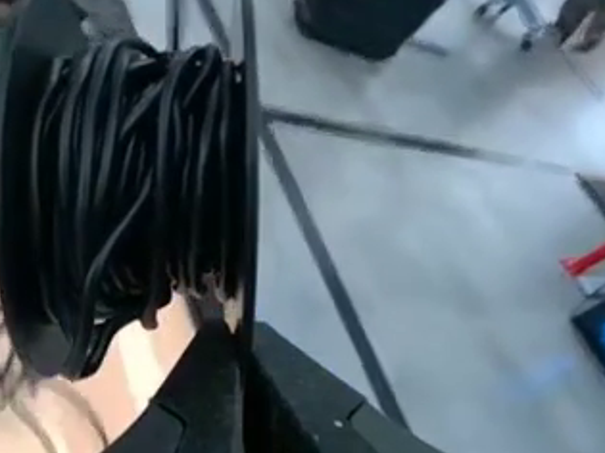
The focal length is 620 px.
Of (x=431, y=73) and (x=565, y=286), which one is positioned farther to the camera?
(x=431, y=73)

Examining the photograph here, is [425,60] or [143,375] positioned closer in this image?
[143,375]

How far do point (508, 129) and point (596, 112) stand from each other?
4.151 feet

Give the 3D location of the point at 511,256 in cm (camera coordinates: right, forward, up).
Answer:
(78.4, 258.5, -11.7)

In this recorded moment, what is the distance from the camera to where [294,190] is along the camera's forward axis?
1.954 meters

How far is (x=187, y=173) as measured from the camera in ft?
0.348

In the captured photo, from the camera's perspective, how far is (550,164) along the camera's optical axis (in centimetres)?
338.9

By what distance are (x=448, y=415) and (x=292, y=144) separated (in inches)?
37.48

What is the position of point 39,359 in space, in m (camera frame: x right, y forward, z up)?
(-0.050, 0.111, -0.026)

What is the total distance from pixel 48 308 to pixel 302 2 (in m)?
2.717

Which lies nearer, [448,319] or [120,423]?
[120,423]

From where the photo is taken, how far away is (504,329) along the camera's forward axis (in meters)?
2.239

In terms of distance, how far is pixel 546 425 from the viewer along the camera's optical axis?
81.47 inches

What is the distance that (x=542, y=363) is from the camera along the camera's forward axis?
226.1cm

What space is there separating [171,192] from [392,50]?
114.07 inches

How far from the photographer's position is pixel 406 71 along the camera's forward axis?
3.014m

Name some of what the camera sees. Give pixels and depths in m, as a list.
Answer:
- thick coil (125,175): 0.103 m

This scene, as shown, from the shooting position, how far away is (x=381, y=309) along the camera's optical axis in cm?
188.8
